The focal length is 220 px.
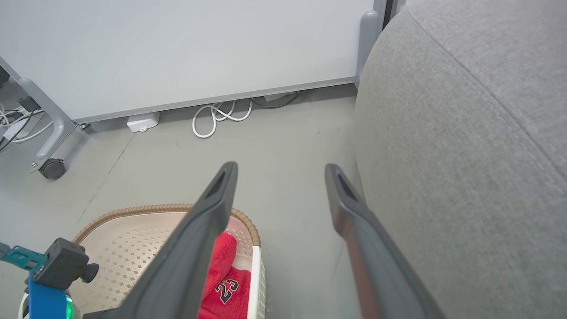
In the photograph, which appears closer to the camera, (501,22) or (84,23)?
(501,22)

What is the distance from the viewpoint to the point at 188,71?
0.590m

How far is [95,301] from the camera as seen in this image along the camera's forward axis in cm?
32.7

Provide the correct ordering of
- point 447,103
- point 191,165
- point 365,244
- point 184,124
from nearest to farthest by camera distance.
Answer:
point 365,244 → point 447,103 → point 191,165 → point 184,124

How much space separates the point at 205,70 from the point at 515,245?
652 mm

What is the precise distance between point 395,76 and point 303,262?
0.336 metres

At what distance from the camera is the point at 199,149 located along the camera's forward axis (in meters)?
0.636

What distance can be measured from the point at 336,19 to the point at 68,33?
25.39 inches

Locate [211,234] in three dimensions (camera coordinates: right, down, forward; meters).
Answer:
(-0.025, 0.026, 0.077)

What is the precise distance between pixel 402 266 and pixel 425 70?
18.4 cm

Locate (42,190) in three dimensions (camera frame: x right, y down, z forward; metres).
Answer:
(-0.719, 0.094, 0.622)

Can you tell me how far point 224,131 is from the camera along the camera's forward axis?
2.190 ft

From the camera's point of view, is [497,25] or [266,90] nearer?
[497,25]

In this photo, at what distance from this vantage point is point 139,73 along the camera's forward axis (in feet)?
1.936

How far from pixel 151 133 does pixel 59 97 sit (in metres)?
0.280

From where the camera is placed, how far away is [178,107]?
67.6 cm

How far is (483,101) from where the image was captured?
13.3 centimetres

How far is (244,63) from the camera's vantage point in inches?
22.84

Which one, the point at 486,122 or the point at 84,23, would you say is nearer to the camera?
the point at 486,122

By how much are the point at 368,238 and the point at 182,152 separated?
652 millimetres

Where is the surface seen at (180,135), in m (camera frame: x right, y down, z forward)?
(-0.321, -0.075, 0.686)

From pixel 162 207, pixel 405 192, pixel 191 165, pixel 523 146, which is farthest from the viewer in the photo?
pixel 191 165

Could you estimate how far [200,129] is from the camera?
2.265 ft
